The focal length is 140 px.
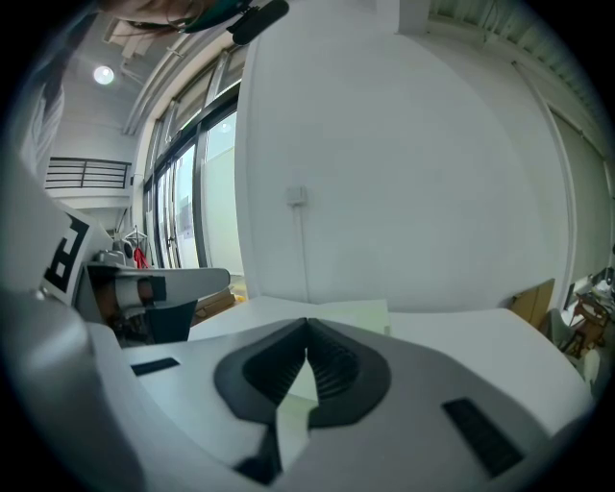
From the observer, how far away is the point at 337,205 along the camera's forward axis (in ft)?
1.906

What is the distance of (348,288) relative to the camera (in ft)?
1.975

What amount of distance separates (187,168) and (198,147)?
364 millimetres

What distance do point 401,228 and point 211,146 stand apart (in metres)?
2.001

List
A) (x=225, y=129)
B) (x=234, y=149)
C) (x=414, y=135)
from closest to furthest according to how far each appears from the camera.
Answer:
(x=414, y=135) → (x=234, y=149) → (x=225, y=129)

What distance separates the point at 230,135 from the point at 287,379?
6.047 feet

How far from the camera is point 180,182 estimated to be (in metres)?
1.519

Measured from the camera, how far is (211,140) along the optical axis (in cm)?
128.9

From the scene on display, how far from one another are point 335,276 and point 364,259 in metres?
0.142

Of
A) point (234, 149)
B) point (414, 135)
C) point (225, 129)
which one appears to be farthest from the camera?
point (225, 129)

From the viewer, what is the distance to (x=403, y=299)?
0.519m

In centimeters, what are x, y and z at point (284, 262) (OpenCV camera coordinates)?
(-12.0, 7.9, 69.7)

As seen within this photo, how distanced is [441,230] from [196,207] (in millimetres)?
1984

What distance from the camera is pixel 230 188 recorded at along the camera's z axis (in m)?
1.206

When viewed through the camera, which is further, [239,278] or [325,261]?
[239,278]

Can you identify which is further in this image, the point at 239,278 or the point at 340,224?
the point at 239,278

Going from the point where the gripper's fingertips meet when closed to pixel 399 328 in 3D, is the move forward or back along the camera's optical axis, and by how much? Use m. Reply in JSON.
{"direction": "forward", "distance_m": 0.279}

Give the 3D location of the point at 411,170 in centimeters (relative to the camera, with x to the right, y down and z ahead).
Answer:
(40.2, -30.0, 46.1)

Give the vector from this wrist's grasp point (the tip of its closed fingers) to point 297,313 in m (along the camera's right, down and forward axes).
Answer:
(-0.043, 0.224, 0.457)

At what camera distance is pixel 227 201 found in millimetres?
1234

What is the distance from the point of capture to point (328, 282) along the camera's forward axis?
632 mm

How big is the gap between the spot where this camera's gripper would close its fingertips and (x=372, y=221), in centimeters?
52.6

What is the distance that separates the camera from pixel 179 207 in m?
1.552

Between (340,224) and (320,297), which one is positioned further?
(320,297)

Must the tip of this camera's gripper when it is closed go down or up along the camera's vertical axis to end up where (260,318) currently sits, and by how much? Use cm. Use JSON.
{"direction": "down", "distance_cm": 24.1}

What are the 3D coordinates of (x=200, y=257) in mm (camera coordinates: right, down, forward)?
(-1191, 113, 1361)

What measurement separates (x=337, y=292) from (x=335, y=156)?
23.49 inches
